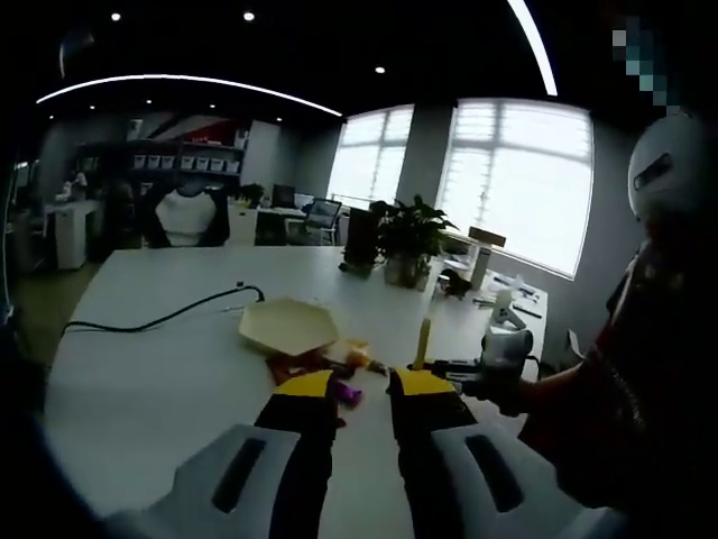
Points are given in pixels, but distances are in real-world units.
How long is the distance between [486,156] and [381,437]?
2695 millimetres

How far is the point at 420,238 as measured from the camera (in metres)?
0.93

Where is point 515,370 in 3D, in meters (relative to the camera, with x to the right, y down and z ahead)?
(0.213, 0.147, 0.263)

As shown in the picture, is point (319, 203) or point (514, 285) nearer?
point (514, 285)

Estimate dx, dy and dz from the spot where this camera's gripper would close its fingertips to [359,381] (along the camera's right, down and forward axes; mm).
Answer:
(-8, 149, 253)

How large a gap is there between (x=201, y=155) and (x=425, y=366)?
5.04 metres

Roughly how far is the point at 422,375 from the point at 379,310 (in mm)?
586

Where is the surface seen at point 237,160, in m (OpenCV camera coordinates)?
(-2.603, -2.160, 3.915)

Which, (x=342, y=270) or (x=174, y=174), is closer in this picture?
(x=342, y=270)

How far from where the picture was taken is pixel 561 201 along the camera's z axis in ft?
5.29

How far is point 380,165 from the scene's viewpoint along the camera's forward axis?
3.26m

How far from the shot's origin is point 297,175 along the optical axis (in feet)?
16.14

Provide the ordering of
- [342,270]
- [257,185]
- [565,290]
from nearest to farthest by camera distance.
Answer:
[342,270], [565,290], [257,185]

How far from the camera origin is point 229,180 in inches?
152.55

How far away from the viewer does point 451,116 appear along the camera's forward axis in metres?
2.30

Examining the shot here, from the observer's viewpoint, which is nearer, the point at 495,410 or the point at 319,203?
the point at 495,410

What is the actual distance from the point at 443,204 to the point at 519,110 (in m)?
1.51

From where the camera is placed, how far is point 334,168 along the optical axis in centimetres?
403.9

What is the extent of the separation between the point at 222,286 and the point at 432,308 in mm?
670

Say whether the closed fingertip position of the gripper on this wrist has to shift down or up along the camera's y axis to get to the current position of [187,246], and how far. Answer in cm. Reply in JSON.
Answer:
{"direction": "up", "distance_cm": 14.2}

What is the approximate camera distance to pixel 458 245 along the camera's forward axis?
2.00m

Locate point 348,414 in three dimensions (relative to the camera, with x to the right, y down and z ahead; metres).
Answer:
(-0.026, 0.217, 0.297)

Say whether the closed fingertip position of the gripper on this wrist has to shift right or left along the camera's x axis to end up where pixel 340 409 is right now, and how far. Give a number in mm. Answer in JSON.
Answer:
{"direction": "left", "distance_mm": 35}

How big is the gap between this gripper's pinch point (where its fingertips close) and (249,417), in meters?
0.25

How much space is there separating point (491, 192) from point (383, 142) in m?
1.86

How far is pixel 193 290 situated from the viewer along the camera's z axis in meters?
0.51

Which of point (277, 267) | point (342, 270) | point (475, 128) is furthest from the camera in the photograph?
point (475, 128)
